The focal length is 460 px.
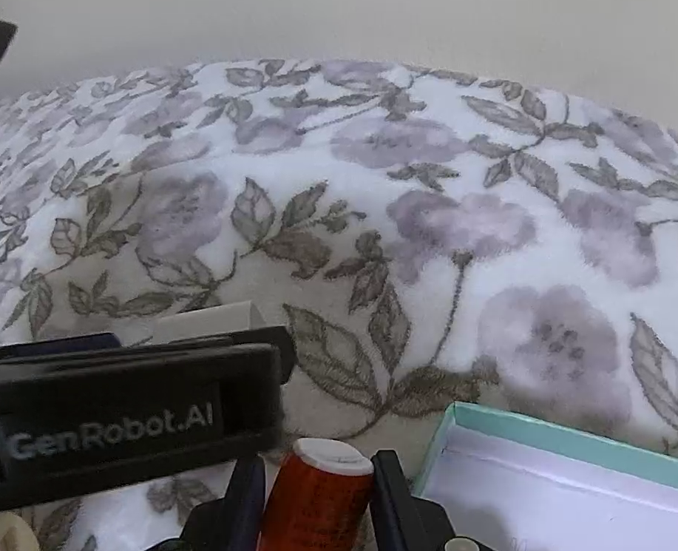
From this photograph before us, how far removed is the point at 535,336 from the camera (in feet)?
0.562

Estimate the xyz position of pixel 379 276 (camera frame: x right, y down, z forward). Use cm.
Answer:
(1.8, 0.1, 20.2)

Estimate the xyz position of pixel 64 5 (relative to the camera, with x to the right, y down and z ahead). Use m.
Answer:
(-0.334, -0.363, 0.429)

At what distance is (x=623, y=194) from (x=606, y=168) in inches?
0.92

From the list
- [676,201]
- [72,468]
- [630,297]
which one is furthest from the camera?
[676,201]

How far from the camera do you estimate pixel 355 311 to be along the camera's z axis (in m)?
0.193

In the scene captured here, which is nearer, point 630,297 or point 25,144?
point 630,297

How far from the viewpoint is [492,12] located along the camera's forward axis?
0.916ft

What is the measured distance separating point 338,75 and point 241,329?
249 millimetres

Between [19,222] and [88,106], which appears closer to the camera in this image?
[19,222]

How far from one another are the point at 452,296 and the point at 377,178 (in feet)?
0.282

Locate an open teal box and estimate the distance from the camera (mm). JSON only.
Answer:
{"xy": [459, 424], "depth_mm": 133}

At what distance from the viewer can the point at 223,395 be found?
0.073 m

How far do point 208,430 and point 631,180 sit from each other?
258mm

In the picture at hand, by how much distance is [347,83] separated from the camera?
32.4 cm

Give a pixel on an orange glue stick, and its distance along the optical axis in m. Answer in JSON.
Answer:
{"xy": [311, 535], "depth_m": 0.094}

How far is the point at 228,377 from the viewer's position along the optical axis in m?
0.073

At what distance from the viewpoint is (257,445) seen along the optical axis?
0.075 metres

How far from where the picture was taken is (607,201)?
21.3 centimetres
